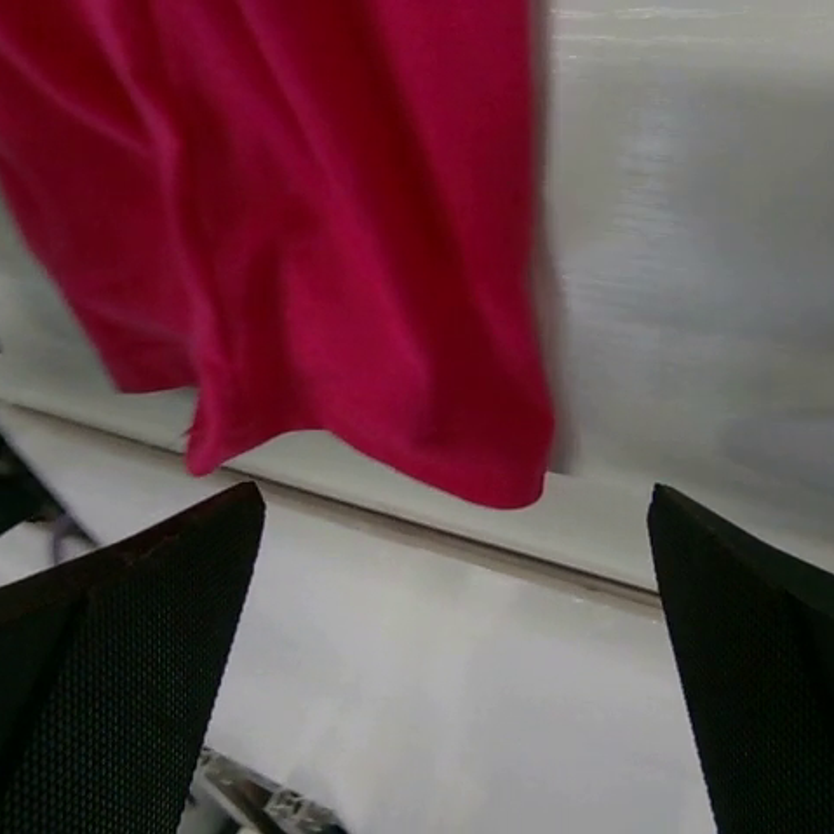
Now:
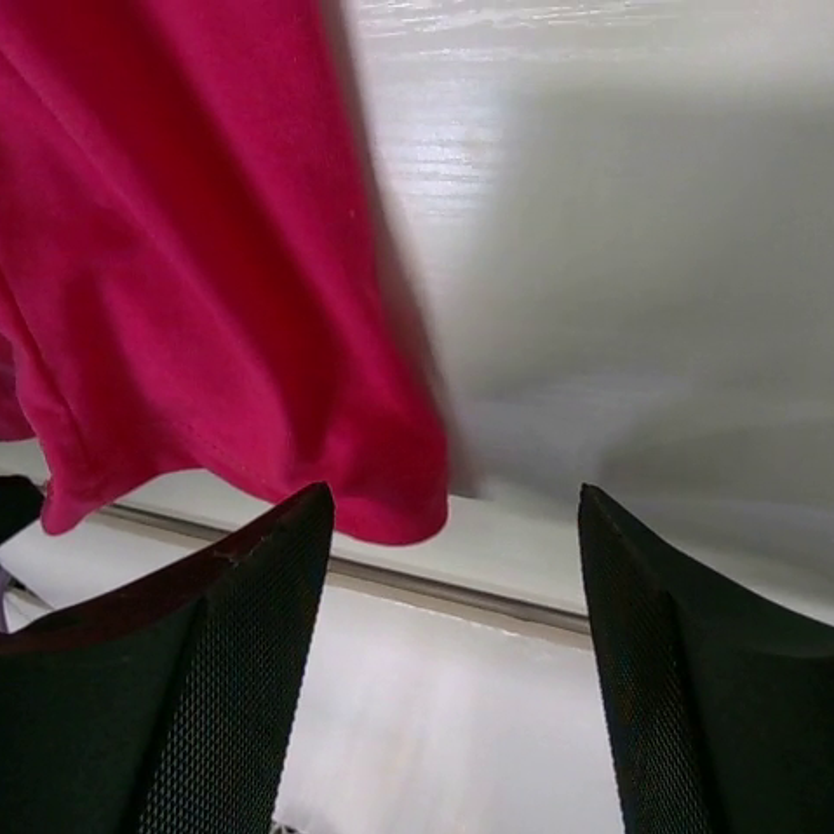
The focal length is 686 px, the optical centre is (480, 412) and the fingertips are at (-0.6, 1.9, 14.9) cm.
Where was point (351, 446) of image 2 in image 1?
[476, 419]
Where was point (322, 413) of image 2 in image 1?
[457, 388]
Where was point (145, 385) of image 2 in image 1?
[296, 351]
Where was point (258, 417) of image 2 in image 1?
[394, 387]
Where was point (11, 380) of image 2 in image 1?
[167, 337]
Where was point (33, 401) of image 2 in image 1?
[207, 356]
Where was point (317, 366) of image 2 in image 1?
[461, 342]
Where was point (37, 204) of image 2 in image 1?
[244, 189]
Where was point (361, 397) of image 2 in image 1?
[492, 376]
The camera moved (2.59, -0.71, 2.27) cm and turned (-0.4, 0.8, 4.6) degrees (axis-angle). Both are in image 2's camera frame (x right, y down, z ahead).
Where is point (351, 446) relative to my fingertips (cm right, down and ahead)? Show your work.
Match in image 1: (476, 419)
Lens distortion: small
Corrected for the turn = (476, 419) rotated by (0.4, -0.8, -4.6) degrees = (467, 415)
Shift in x = 467 - 351 = 116 px
Pixels from centre = 467 - 480 = -13 px
Depth = (focal length * move right - pixels from centre * move ahead) / shift = (686 * 2.59 - (-13) * 2.27) / 116 = (1776.74 - (-29.51)) / 116 = 1806.25 / 116 = 15.6 cm
Right of the camera = (x - centre x) * depth / focal length = (351 - 480) * 15.6 / 686 = -2.9 cm
Down from the camera = (y - centre y) * depth / focal length = (446 - 412) * 15.6 / 686 = 0.8 cm
From the fingertips = (right, down, depth) - fingertips = (-2.9, 0.8, 15.6) - (-0.6, 1.9, 14.9) = (-2.3, -1.1, 0.7) cm
Would the fingertips close on that exact spot? maybe
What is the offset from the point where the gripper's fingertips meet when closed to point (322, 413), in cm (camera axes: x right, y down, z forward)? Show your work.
Match in image 1: (457, 388)
Lens distortion: small
Corrected for the turn = (457, 388) rotated by (0.4, -0.8, -4.6) degrees = (445, 386)
Shift in x = 445 - 322 = 123 px
Pixels from centre = 445 - 480 = -35 px
Depth = (focal length * move right - pixels from centre * move ahead) / shift = (686 * 2.59 - (-35) * 2.27) / 123 = (1776.74 - (-79.45)) / 123 = 1856.19 / 123 = 15.1 cm
Right of the camera = (x - centre x) * depth / focal length = (322 - 480) * 15.1 / 686 = -3.5 cm
Down from the camera = (y - centre y) * depth / focal length = (413 - 412) * 15.1 / 686 = 0.0 cm
From the fingertips = (right, down, depth) - fingertips = (-3.5, 0.0, 15.1) - (-0.6, 1.9, 14.9) = (-2.9, -1.9, 0.2) cm
Would the fingertips close on that exact spot? no
